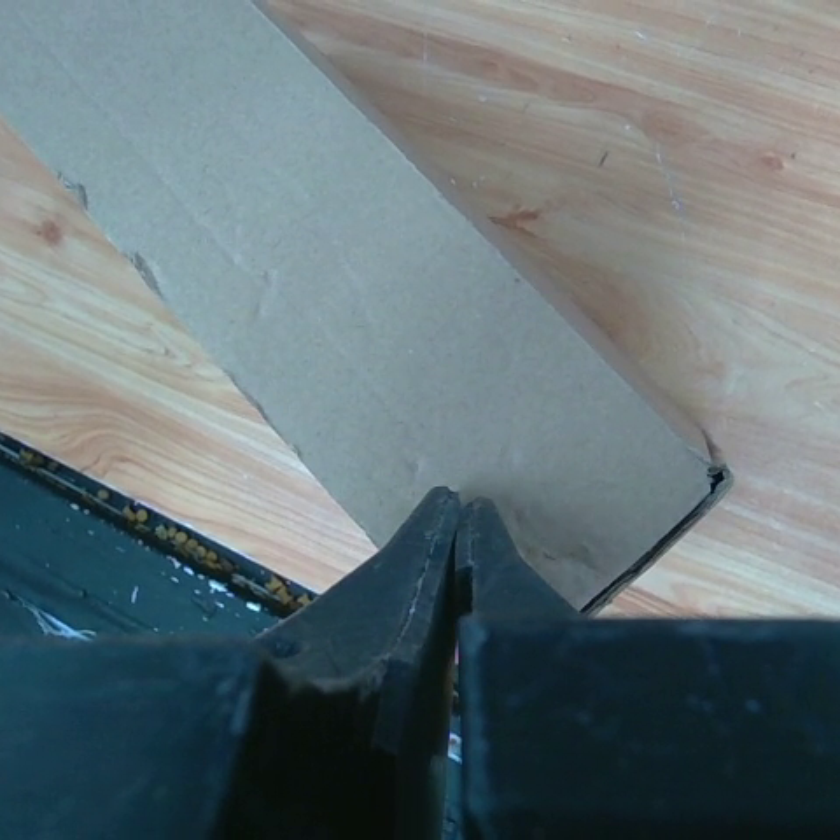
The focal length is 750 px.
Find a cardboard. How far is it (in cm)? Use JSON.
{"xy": [433, 375], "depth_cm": 15.4}
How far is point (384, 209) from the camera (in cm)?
15.9
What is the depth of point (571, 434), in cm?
14.8
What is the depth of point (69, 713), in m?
0.033
